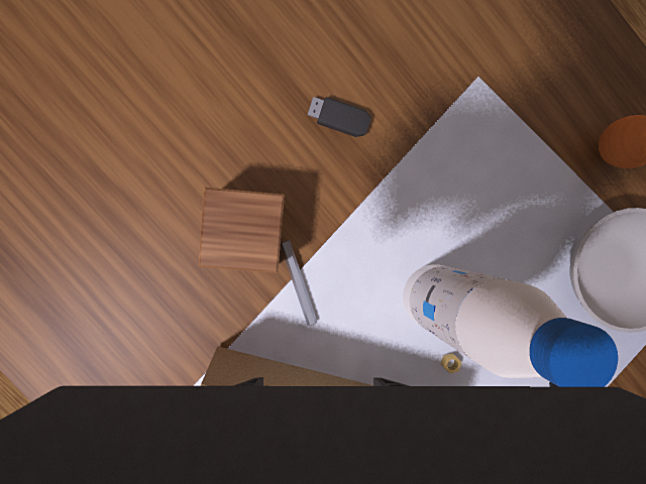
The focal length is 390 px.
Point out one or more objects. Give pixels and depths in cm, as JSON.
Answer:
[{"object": "nut", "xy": [454, 366], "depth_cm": 32.1}, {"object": "ball", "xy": [633, 141], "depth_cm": 30.2}, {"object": "bowl", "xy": [632, 269], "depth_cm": 33.8}, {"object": "plug", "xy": [339, 116], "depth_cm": 29.6}, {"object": "cube", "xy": [241, 230], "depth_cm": 24.8}, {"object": "bottle", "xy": [509, 327], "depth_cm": 19.6}]

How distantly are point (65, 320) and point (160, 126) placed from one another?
167mm

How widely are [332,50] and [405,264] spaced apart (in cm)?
17.8

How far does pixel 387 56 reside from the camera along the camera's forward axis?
31.0 cm

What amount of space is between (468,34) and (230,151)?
211mm

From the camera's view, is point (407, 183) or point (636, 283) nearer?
point (407, 183)

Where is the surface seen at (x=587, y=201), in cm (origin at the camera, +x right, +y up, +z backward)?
(21.4, 3.3, -33.4)

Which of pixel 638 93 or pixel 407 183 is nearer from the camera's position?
pixel 407 183

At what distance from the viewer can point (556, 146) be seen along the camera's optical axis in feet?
1.09

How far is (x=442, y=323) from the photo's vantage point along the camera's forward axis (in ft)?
0.81

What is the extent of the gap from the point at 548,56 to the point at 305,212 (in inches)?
9.17

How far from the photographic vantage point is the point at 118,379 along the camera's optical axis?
0.29 m

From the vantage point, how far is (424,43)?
0.31m

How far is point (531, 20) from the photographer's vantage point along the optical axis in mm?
325

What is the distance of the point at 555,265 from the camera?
0.33 metres

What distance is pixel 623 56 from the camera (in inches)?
13.26

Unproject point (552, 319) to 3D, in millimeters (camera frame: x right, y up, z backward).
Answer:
(103, -35, -184)
